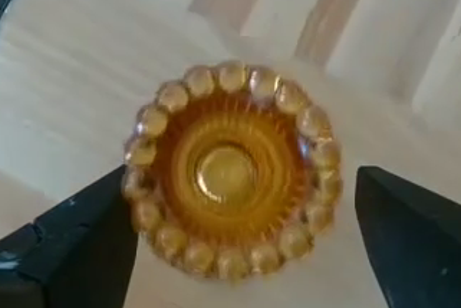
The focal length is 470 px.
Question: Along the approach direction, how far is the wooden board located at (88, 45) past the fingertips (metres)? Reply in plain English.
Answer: The fingertips would draw even with the wooden board located at (88, 45) after a forward move of 0.076 metres.

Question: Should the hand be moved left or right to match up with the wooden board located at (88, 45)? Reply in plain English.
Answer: To grasp the wooden board located at (88, 45), the jaws have to slide left.

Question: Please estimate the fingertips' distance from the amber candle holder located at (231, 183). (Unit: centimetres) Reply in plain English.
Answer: From the fingertips, the distance to the amber candle holder located at (231, 183) comes to 1.6 centimetres.

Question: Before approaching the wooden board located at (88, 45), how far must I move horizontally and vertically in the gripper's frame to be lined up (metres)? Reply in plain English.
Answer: Aligning the claw with the wooden board located at (88, 45) in the gripper's own frame takes 0.055 metres to the left and 0.021 metres up.

